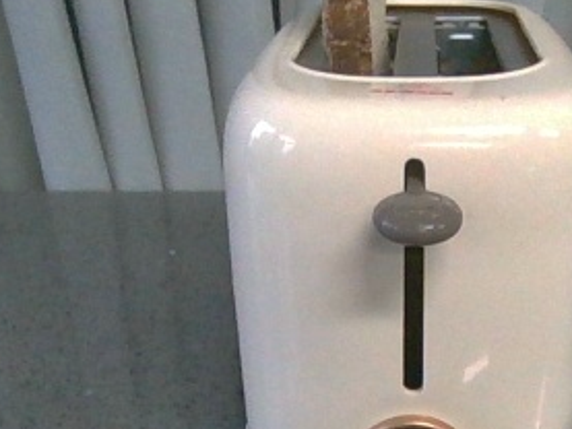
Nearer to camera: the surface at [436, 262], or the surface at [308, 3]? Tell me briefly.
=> The surface at [436, 262], I think.
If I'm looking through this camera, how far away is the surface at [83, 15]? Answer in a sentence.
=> It's about 59.9 cm away.
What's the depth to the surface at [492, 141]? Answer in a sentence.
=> I'd estimate 23.0 cm.
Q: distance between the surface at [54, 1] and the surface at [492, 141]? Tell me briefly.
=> Somewhere around 44.4 cm.
